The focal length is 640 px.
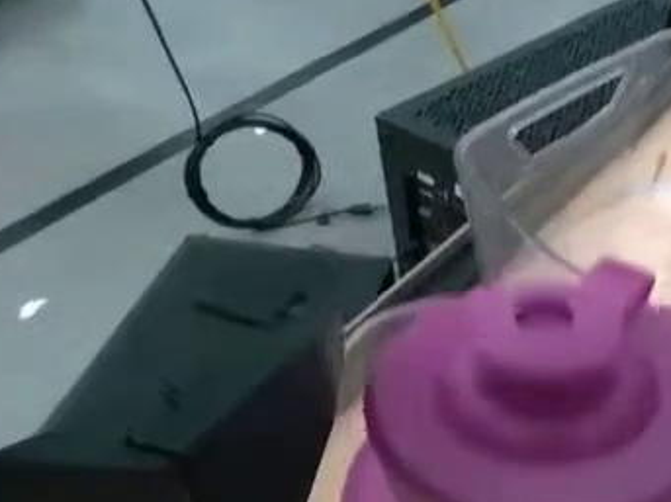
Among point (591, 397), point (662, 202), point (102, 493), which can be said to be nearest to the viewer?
point (102, 493)

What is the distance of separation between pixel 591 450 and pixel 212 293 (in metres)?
0.663

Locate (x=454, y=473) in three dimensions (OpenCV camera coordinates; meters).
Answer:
(0.016, 0.031, 0.086)

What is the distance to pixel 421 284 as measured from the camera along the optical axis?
0.285 m

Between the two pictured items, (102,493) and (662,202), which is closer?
(102,493)

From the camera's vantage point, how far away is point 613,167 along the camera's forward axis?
0.313 metres

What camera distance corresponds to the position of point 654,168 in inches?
12.14

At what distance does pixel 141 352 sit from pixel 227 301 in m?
0.097

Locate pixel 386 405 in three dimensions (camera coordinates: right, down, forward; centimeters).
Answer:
(0.8, 2.3, 9.6)

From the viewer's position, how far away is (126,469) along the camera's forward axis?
0.183ft

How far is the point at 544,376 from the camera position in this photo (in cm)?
8.5

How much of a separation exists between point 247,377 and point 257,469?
11 millimetres

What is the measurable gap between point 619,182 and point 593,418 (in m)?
0.253

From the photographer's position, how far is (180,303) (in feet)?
2.369

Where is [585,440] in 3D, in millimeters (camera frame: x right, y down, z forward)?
(35, 26, 84)

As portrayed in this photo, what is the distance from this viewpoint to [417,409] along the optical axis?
94 millimetres

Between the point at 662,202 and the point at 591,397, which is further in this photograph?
the point at 662,202

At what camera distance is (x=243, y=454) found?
0.241ft

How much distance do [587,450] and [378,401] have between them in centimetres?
3.1

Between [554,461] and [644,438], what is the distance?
0.044ft

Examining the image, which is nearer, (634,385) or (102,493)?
(102,493)

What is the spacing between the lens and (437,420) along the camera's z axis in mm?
92

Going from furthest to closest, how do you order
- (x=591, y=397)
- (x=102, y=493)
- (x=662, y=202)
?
(x=662, y=202), (x=591, y=397), (x=102, y=493)
